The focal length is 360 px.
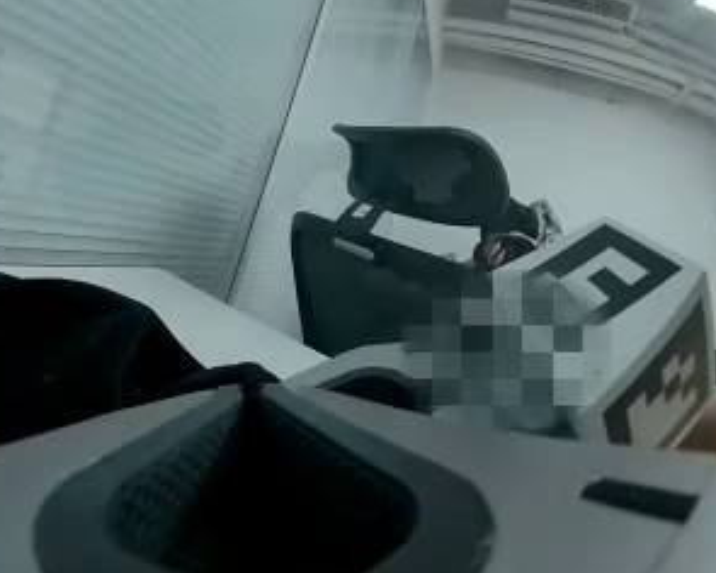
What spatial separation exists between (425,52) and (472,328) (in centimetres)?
269.3

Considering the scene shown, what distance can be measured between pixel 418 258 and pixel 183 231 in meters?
0.423

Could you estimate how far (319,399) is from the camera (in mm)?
110

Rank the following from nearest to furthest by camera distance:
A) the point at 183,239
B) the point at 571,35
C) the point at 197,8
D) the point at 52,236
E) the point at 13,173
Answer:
the point at 13,173, the point at 52,236, the point at 197,8, the point at 183,239, the point at 571,35

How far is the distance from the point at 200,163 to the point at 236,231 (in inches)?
9.05

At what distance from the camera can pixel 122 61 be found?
0.349 metres

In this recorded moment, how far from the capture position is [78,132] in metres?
0.337

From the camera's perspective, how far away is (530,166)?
284.2 cm

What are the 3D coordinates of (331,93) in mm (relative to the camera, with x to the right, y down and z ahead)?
(-56, -565, 988)

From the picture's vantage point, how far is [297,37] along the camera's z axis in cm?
71.8

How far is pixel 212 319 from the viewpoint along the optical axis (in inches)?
18.35

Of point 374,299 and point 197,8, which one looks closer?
point 197,8

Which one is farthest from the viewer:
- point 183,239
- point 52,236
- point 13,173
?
point 183,239

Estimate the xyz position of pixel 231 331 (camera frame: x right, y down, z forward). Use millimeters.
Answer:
(-158, 62, 457)

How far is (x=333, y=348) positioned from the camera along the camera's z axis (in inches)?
33.01

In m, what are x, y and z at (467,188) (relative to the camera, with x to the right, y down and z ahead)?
(0.180, -0.151, 0.590)

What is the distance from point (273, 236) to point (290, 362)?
1.885 ft

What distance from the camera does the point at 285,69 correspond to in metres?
0.726

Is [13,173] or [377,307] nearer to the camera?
[13,173]

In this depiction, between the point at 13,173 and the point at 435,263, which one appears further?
the point at 435,263

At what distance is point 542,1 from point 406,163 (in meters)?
2.702

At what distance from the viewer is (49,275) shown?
33.6cm

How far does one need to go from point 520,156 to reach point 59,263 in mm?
3159
